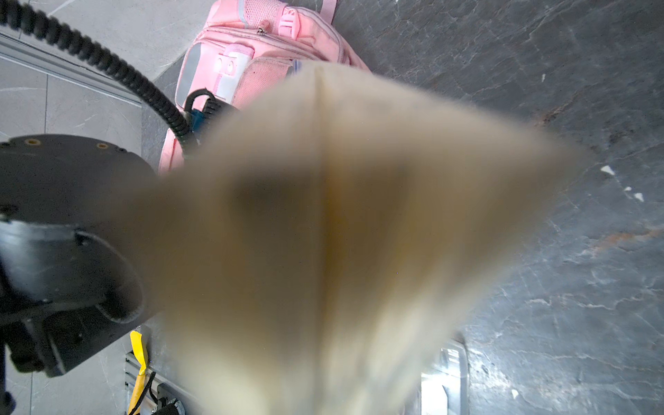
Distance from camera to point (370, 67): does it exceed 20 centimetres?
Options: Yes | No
Yes
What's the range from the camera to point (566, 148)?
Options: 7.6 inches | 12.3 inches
7.6 inches
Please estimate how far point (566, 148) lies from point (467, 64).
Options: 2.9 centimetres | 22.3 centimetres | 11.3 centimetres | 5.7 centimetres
11.3 centimetres
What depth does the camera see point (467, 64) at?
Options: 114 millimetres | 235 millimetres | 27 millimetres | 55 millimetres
235 millimetres
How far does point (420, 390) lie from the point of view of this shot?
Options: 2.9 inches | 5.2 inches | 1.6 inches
2.9 inches
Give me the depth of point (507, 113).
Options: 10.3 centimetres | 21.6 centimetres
21.6 centimetres
